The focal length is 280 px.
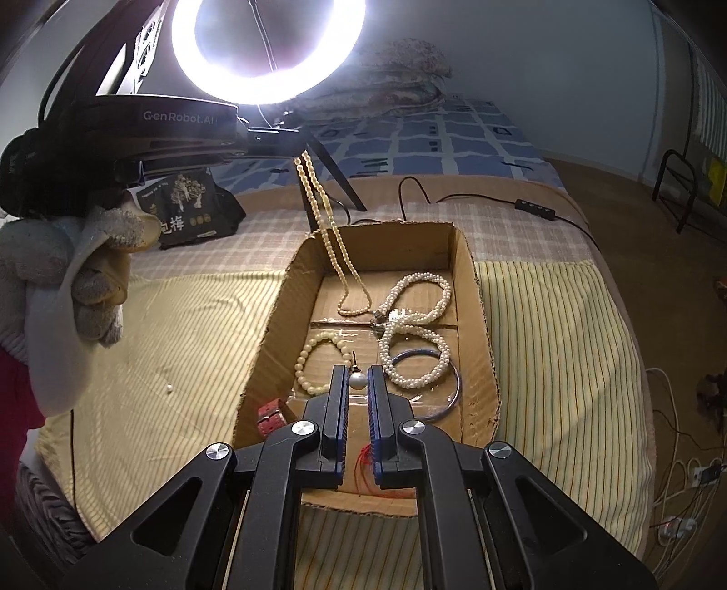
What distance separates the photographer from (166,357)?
313mm

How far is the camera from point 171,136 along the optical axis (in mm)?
75

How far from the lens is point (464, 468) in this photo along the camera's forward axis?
0.207ft

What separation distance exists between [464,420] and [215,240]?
506mm

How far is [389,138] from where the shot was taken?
2.380 feet

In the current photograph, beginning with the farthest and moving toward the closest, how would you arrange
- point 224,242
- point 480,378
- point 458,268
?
point 224,242, point 458,268, point 480,378

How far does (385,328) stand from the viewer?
27.0 cm

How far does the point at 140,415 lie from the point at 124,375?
0.304 ft

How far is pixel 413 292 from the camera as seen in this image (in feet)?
0.976

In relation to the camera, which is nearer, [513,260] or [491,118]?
[513,260]

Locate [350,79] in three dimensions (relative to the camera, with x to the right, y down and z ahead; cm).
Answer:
(-2.6, -82.6, 79.6)

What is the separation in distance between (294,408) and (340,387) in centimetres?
15.9

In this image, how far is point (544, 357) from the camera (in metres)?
0.221

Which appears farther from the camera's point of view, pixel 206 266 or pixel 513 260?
pixel 206 266

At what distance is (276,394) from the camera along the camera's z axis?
0.228 m

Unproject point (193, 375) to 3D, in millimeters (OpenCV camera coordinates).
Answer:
(-197, 89, 286)

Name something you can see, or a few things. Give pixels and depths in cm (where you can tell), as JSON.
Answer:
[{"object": "pearl earring", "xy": [358, 380]}, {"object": "black bag", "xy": [191, 204], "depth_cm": 44.2}, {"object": "silver bangle", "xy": [447, 395]}, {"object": "cream bead bracelet", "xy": [313, 359]}, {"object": "white pearl rope necklace", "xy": [415, 327]}, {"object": "lit ring light", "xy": [268, 50]}]

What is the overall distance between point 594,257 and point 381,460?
0.402 meters
